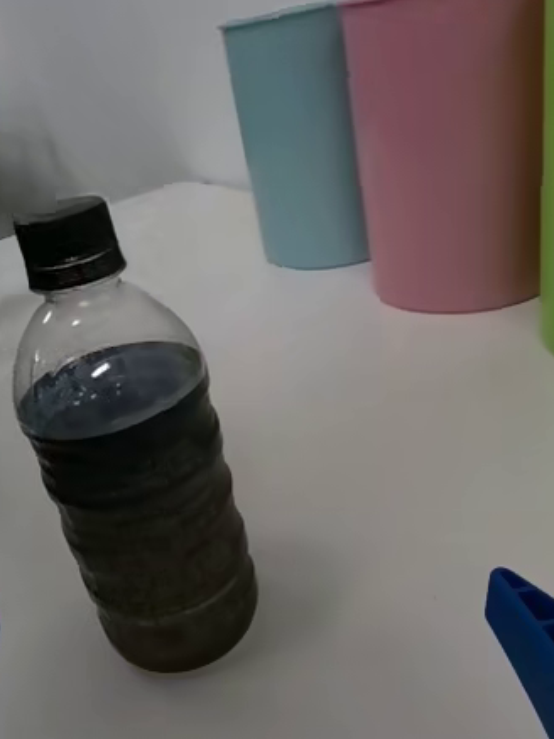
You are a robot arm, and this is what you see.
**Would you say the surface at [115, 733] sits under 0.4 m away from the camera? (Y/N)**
Y

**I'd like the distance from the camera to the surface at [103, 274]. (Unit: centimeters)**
about 20.8 cm

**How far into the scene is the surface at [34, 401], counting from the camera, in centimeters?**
about 20.9 cm

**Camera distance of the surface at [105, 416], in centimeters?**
about 20.5 cm

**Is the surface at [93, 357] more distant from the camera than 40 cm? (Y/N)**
N

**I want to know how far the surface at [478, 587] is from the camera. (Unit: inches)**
about 11.2 in

